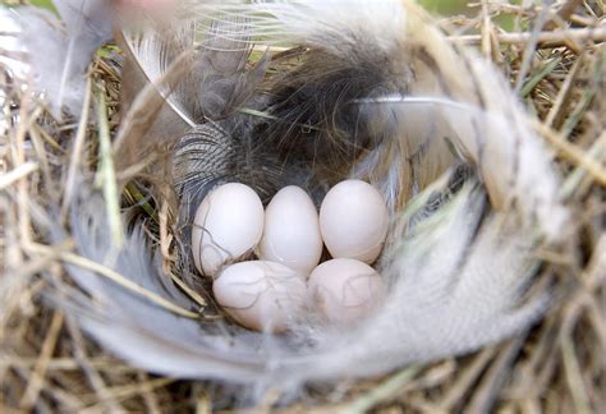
Input: How long is the twig located at (118,280) in actual size?
Output: 1.2 inches
Input: teleop here, will the egg cluster fit between the pads at 3 inches open? Yes or no?
Output: Yes
Input: How wide do my fingers need to spread to hold the egg located at (261,294)?
Output: 0.5 inches
